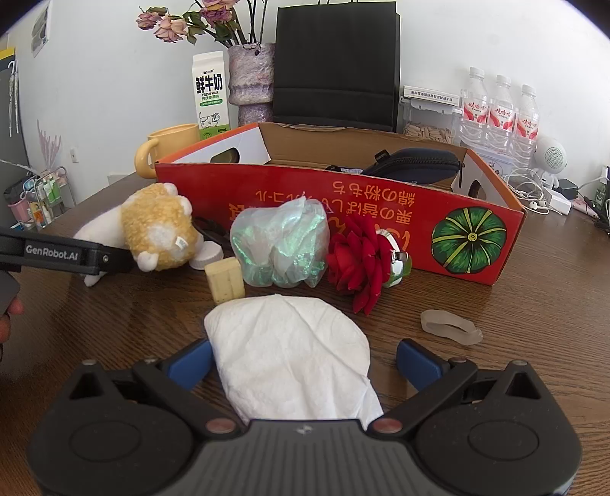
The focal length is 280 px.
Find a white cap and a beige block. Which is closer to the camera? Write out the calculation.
White cap: at (208, 254), depth ~ 21.5 cm
Beige block: at (225, 281), depth ~ 17.1 cm
Depths: 17.1 < 21.5
Answer: beige block
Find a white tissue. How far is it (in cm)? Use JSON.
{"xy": [290, 355], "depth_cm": 14.1}
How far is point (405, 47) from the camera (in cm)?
43.1
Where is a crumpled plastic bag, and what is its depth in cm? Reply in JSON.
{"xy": [282, 244], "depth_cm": 16.2}
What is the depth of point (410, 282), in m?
0.204
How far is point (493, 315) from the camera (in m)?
0.175
